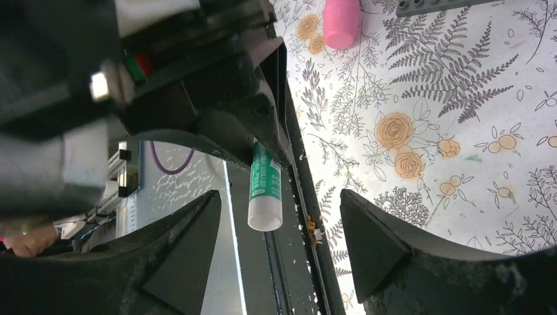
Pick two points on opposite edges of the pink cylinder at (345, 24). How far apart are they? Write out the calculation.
Actual span ≈ 4.3 cm
Edges: (323, 24), (359, 24)
Span in the image = 359 − 323 = 36 px
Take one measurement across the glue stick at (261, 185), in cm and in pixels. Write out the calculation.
Actual span ≈ 1.8 cm
Edges: (250, 185), (280, 187)
Span in the image = √((280 − 250)² + (187 − 185)²) = 30 px
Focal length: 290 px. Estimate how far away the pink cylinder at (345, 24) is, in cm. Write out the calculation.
Depth = focal length × actual span / span in the image = 290 × 4.3 / 36 = 34.6 cm
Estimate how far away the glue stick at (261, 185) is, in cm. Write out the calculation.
Depth = focal length × actual span / span in the image = 290 × 1.8 / 30 = 17.4 cm
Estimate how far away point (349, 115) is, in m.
0.34
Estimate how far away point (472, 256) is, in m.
0.06
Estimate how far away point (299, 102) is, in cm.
40.0
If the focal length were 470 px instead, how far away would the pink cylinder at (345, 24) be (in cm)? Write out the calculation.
Depth = focal length × actual span / span in the image = 470 × 4.3 / 36 = 56.1 cm
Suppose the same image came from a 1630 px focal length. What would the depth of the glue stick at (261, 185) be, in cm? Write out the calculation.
Depth = focal length × actual span / span in the image = 1630 × 1.8 / 30 = 97.8 cm
